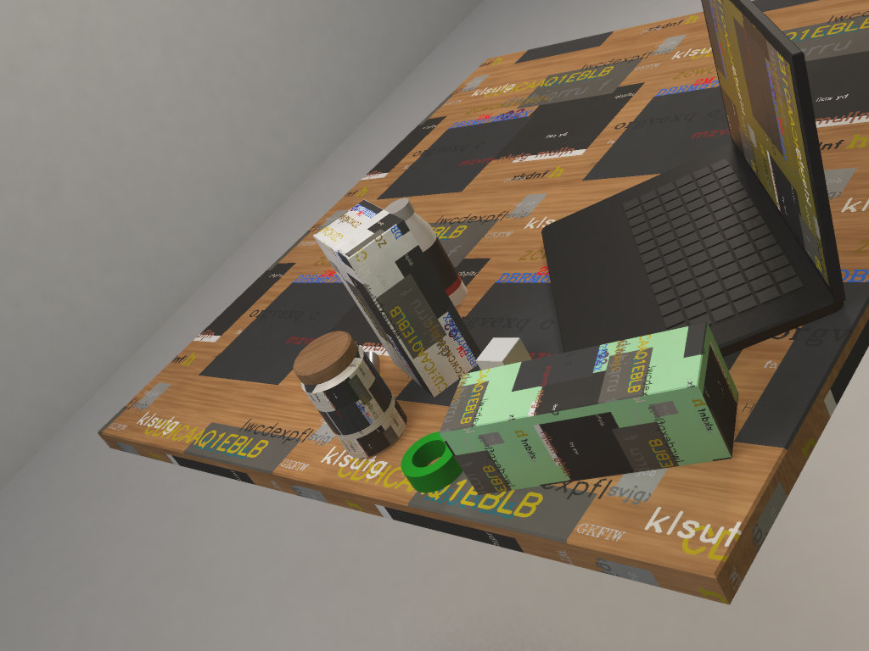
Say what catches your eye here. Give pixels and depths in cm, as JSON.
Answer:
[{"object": "laptop", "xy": [713, 216], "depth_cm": 96.5}, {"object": "jar", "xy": [350, 395], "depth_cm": 89.9}]

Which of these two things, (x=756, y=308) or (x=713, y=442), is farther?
(x=756, y=308)

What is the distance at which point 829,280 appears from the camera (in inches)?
30.82

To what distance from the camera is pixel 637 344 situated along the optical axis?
0.758 m

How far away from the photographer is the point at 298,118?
163.74 inches

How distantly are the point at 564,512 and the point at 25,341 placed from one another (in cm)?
286.2

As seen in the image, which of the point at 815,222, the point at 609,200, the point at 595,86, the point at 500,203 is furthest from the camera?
the point at 595,86

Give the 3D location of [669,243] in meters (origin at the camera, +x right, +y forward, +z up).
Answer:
(0.218, 0.962, 0.076)

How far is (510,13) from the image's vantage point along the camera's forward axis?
467.1 centimetres

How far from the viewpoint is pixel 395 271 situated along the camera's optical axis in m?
0.916

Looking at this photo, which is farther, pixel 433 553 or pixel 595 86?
pixel 433 553

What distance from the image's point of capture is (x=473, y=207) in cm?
127.3

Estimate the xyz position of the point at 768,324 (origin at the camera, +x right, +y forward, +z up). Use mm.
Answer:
(258, 801, 1)

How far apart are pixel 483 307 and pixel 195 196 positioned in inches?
114.01

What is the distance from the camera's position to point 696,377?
0.696 meters

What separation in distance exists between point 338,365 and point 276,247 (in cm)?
289.2

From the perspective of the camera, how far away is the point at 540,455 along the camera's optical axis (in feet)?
2.541

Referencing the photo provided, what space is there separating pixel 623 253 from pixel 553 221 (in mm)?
163
